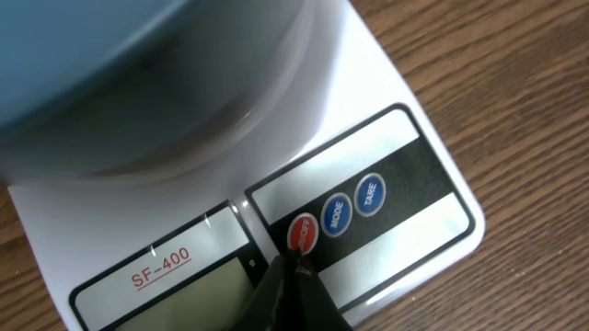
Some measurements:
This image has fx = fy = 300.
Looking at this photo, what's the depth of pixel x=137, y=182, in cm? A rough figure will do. 11 cm
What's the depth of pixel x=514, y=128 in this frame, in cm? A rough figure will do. 13 cm
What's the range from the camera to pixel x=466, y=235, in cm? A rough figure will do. 11 cm
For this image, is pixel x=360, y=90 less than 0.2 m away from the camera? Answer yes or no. Yes
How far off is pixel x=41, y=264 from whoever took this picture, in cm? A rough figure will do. 11 cm
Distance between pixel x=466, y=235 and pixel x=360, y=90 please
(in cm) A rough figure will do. 7 cm
